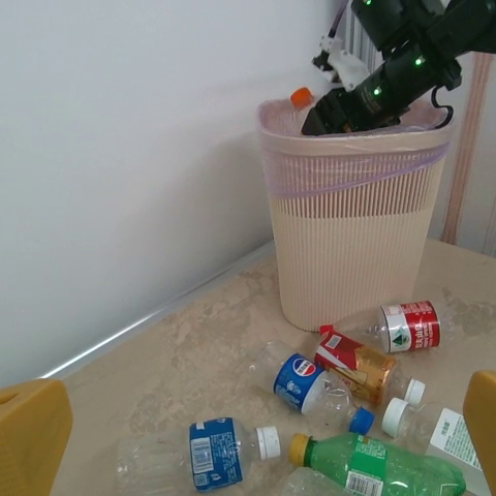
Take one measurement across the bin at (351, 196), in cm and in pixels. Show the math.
Actual size ≈ 20.2 cm
Edges: (272, 215), (430, 216)
Size in pixels = √((430 − 272)² + (216 − 215)²) = 158 px
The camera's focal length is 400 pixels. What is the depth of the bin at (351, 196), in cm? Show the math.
Depth = focal length × actual size / size in pixels = 400 × 20.2 / 158 = 51.1 cm
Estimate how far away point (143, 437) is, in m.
0.405
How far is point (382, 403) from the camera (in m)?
0.472
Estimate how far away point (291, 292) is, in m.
0.598
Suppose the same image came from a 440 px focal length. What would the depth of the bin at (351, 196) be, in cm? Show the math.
Depth = focal length × actual size / size in pixels = 440 × 20.2 / 158 = 56.3 cm
